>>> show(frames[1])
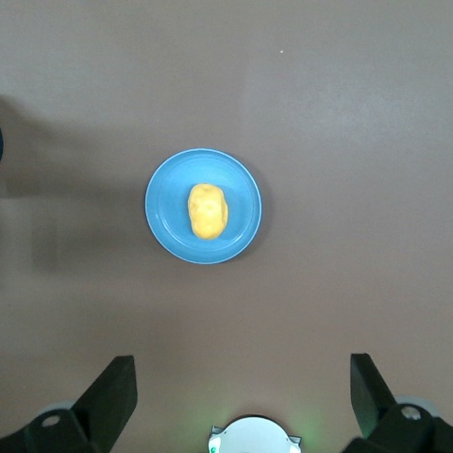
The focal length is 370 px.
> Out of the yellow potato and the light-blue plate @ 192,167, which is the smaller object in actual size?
The yellow potato.
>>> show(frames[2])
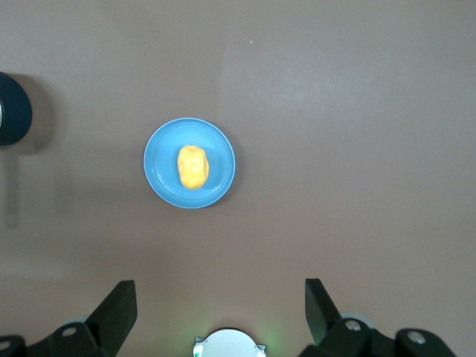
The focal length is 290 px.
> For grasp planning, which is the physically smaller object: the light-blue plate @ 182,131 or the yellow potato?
The yellow potato.
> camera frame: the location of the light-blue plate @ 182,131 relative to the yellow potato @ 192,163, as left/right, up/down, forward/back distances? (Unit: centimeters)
Left by 2.7 cm, up by 6.9 cm and forward by 3.5 cm.
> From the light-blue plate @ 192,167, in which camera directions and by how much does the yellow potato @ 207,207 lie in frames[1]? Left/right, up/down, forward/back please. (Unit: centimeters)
Right by 3.0 cm, down by 6.9 cm and back by 3.6 cm.
